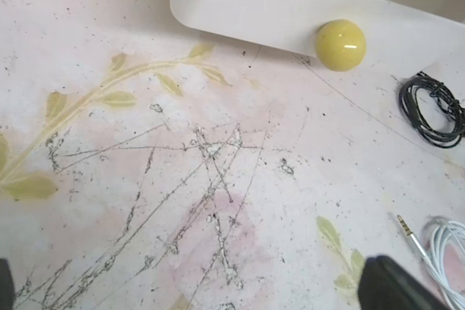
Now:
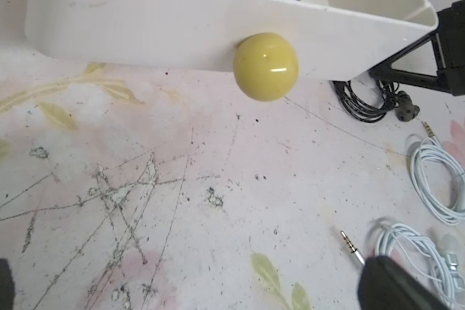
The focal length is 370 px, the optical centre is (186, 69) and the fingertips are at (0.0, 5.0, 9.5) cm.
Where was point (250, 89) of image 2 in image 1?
[327, 61]
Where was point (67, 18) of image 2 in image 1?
out of view
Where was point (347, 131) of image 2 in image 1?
[406, 138]
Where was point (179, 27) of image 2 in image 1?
[279, 9]
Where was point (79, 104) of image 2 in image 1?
[184, 79]
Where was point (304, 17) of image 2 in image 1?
[374, 8]
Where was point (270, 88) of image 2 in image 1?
[342, 60]
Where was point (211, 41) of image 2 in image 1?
[301, 24]
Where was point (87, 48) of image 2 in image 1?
[216, 21]
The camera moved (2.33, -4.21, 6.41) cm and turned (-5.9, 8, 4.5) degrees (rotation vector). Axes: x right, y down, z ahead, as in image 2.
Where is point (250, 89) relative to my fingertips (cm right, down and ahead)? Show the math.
Match in image 1: (327, 61)
Lens distortion: small
Without the rotation = (327, 61) rotated by (5.9, -8, -4.5) degrees = (269, 15)
Parallax in y = 15 - 89 = -74 px
Pixels from centre = 15 - 69 = -54 px
Depth = (focal length * move down - pixels from centre * move ahead) / parallax = (370 * (-4.21) - (-54) * 6.41) / (-74) = (-1557.7 - (-346.14)) / (-74) = -1211.56 / (-74) = 16.4 cm
Right of the camera = (x - centre x) * depth / focal length = (250 - 186) * 16.4 / 370 = 2.8 cm
Down from the camera = (y - centre y) * depth / focal length = (89 - 69) * 16.4 / 370 = 0.9 cm
From the fingertips = (right, down, depth) - fingertips = (2.8, 0.9, 16.4) - (0.0, 5.0, 9.5) = (2.8, -4.1, 6.9) cm
Between the fingers? no
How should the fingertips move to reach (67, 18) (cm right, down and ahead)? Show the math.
Match in image 1: out of view, so can't triangulate
Depth by eye ~ 13.4 cm
Right of the camera = (x - centre x) * depth / focal length = (67 - 186) * 13.4 / 370 = -4.3 cm
Down from the camera = (y - centre y) * depth / focal length = (18 - 69) * 13.4 / 370 = -1.8 cm
From the fingertips = (right, down, depth) - fingertips = (-4.3, -1.8, 13.4) - (0.0, 5.0, 9.5) = (-4.3, -6.8, 3.9) cm
Between the fingers? no
